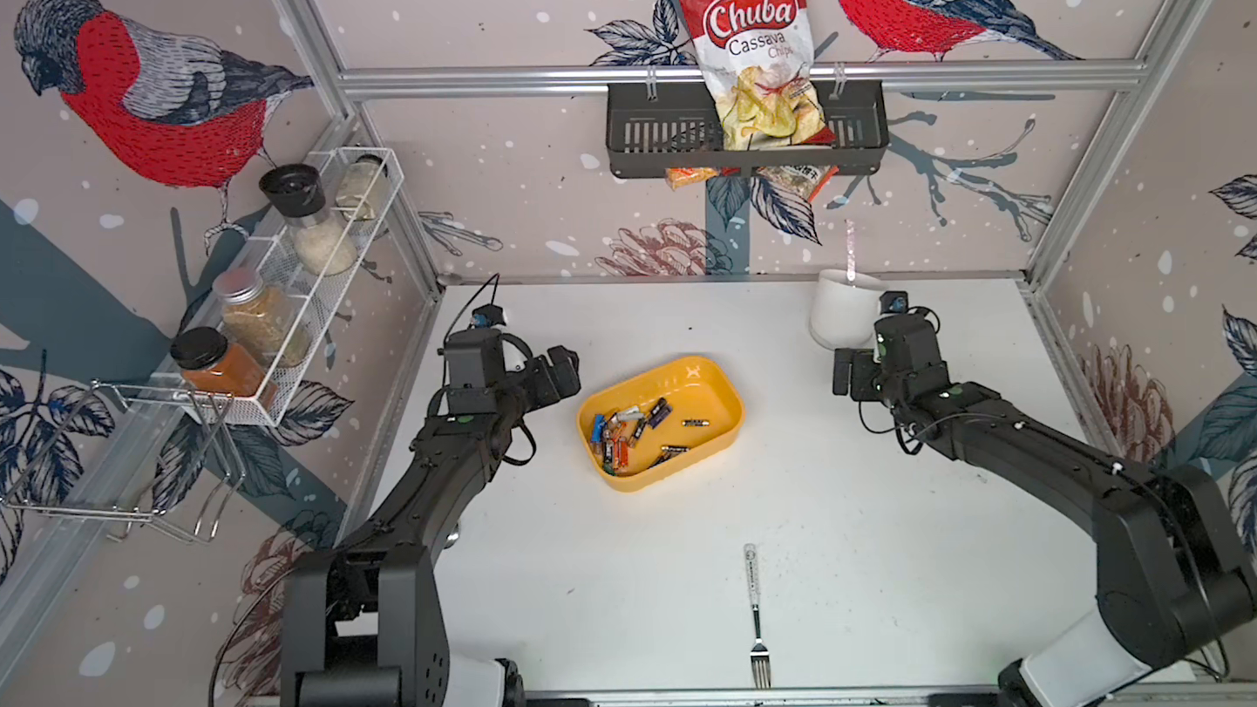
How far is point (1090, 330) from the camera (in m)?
1.127
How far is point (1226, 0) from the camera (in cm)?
83.5
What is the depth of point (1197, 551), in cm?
49.1
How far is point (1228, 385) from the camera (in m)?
0.829
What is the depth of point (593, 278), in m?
1.277
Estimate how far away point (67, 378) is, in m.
0.579
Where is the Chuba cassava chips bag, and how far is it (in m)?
(749, 23), 0.833 m
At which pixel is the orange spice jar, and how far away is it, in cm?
(207, 361), 59.8 cm
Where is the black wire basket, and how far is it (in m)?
(669, 134), 1.084 m
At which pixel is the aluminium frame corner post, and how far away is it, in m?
(335, 63), 0.921 m
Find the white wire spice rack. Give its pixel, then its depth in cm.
(262, 316), 65.6 cm
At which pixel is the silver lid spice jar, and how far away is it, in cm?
(256, 315), 65.1 cm
